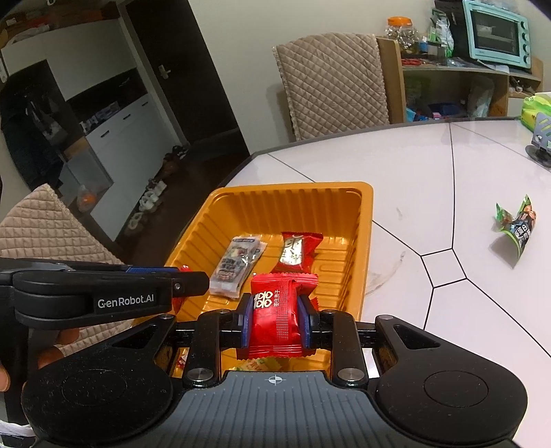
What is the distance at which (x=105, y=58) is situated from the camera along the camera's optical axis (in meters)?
1.625

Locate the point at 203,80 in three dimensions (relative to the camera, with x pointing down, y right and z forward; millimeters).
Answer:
(-1731, -792, 2363)

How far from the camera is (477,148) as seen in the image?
14.49 inches

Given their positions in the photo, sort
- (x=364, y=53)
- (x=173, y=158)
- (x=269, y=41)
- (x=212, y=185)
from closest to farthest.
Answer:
(x=364, y=53) → (x=269, y=41) → (x=212, y=185) → (x=173, y=158)

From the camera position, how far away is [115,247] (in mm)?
1806

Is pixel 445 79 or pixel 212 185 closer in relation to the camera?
pixel 445 79

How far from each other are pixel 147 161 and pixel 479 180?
2685 millimetres

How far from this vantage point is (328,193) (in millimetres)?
292

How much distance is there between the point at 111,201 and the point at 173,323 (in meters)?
2.212

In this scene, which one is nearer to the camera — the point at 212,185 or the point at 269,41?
the point at 269,41

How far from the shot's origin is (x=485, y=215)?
0.883 ft

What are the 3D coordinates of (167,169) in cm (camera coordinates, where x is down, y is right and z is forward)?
(-71.9, -113.3, 246.9)

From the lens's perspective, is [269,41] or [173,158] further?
[173,158]

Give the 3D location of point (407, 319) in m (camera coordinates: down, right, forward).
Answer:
(0.081, 0.131, 0.225)

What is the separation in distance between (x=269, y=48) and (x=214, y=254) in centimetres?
115.0

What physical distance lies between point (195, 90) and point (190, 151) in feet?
2.405

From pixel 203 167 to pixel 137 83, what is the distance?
1.349 metres

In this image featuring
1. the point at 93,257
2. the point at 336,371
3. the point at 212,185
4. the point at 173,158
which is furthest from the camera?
the point at 173,158

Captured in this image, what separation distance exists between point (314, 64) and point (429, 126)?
0.646 meters

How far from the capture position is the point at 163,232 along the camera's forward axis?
1.827 meters

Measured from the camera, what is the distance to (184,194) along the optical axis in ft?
7.007

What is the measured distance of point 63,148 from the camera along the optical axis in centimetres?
149.0

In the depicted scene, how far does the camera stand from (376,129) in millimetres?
499
